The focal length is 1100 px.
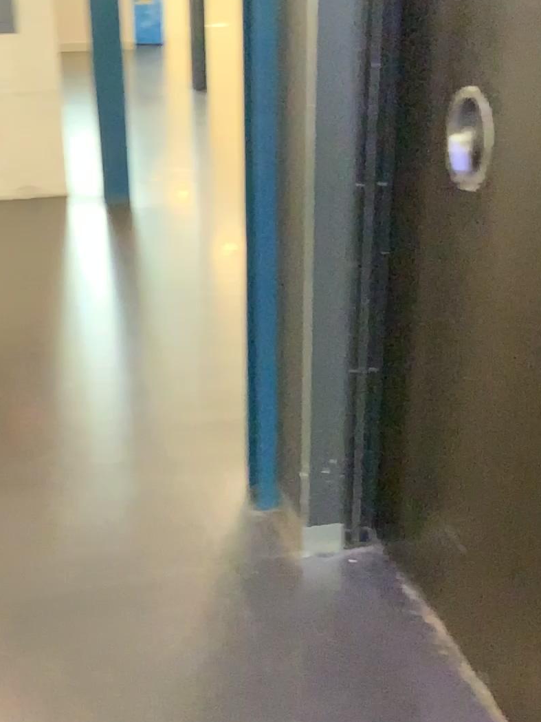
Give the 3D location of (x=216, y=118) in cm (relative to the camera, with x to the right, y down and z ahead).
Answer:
(-13, -58, 266)

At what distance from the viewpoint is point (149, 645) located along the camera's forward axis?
8.03 feet

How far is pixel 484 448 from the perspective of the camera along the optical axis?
2.19 m

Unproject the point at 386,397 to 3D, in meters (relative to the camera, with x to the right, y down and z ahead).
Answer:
(0.28, 0.09, 2.68)

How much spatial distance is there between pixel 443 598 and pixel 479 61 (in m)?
1.15

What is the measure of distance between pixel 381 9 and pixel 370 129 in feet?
0.81

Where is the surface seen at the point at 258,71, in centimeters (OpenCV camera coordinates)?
(-3, -62, 239)

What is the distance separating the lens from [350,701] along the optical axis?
2272mm

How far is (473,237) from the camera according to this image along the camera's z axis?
2.13m

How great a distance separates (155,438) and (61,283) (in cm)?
146

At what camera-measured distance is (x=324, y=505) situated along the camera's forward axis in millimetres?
2772

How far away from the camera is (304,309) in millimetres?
2569

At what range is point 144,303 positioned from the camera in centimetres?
437

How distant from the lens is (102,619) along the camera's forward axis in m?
2.53

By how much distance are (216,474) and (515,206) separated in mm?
1494

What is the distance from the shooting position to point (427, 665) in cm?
237
